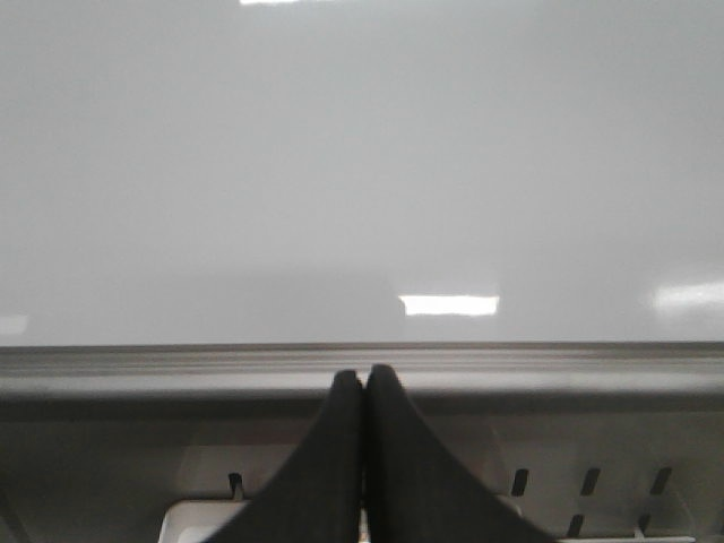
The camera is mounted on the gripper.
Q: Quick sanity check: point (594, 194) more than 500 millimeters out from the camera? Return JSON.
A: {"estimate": false}
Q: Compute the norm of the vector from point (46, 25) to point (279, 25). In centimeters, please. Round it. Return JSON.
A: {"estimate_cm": 9}
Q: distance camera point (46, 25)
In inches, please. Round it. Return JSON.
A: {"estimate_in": 9}
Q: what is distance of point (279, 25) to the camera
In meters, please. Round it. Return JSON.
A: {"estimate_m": 0.22}
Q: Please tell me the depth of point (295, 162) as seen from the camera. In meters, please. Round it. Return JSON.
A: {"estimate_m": 0.22}
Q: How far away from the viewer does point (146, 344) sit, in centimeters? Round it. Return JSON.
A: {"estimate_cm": 22}
